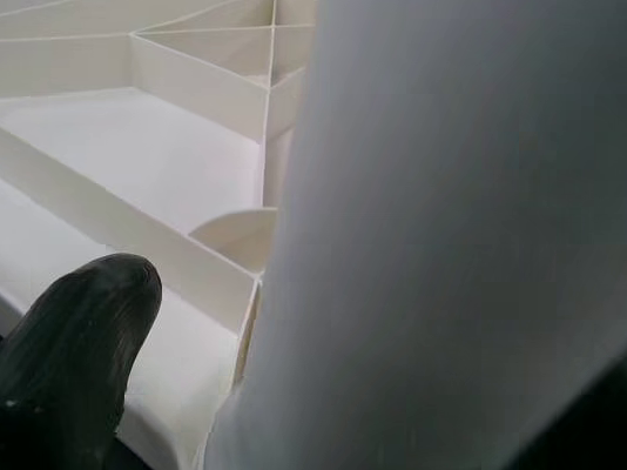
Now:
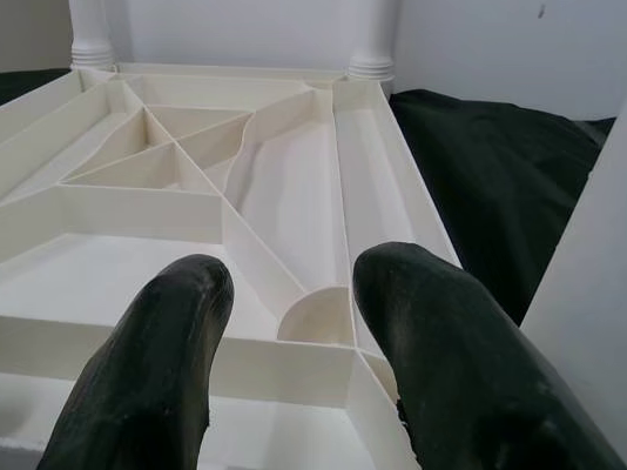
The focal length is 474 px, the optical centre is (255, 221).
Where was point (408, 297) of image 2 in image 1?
on the gripper
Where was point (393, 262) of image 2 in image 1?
on the gripper
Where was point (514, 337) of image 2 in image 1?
on the gripper
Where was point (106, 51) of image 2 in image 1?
out of view
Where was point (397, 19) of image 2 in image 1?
out of view
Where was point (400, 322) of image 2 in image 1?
on the gripper
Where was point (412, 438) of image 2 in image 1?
on the gripper
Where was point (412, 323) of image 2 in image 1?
on the gripper
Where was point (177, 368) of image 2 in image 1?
on the gripper
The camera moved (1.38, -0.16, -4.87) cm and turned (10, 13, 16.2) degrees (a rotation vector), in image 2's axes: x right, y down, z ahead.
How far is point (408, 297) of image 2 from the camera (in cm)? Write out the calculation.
In image 1: it moves with the camera, so can't triangulate
Estimated depth ~ 8.0 cm
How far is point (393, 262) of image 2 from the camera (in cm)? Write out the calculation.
In image 1: it moves with the camera, so can't triangulate
Estimated depth ~ 8.8 cm
